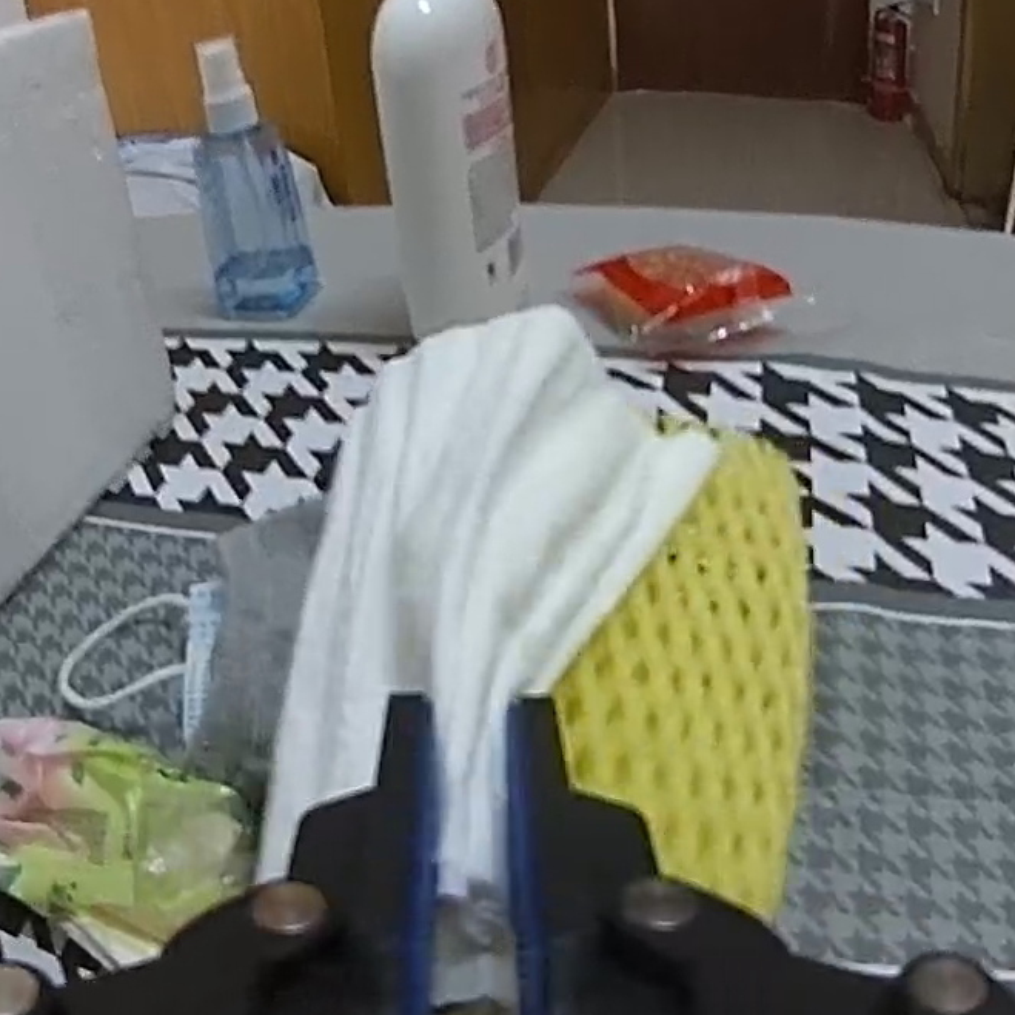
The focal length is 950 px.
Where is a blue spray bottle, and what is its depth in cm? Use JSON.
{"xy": [250, 202], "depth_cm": 39.6}
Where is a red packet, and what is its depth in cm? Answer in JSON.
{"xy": [675, 294], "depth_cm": 35.0}
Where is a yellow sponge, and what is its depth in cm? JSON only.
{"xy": [696, 663], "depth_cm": 13.5}
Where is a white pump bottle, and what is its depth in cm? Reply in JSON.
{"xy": [444, 140], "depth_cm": 32.2}
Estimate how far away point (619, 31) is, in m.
3.485
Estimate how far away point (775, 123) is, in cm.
314.0
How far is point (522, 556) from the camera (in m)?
0.137
